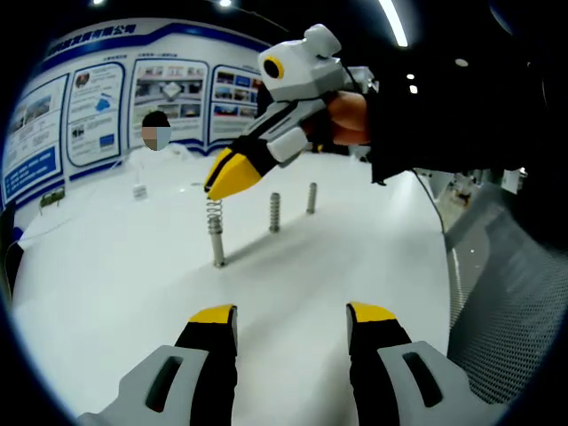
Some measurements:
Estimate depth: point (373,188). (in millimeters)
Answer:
About 596 mm.
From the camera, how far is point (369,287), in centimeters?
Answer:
Somewhere near 18.3 cm.
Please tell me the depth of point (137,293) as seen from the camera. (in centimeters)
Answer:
Point (137,293) sits about 13.8 cm away.
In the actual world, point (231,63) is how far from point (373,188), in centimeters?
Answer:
It's about 245.9 cm.
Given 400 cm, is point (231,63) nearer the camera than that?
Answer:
yes
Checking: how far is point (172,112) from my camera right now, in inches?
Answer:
61.4 in, roughly.
